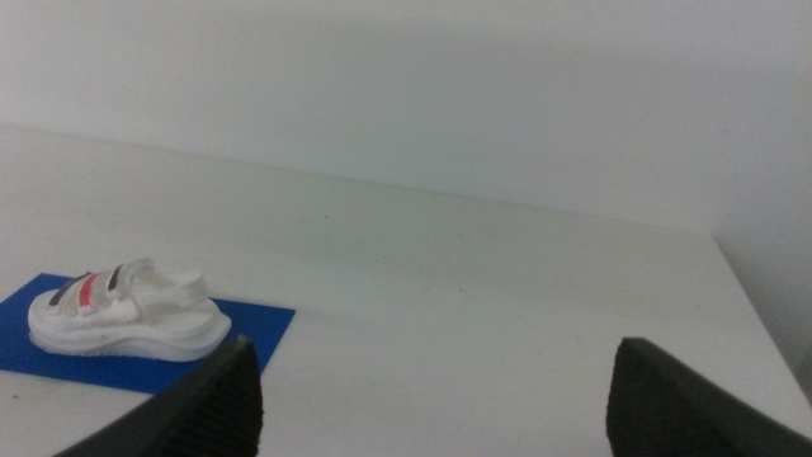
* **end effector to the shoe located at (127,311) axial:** 20.7cm
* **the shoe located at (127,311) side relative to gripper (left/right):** Left
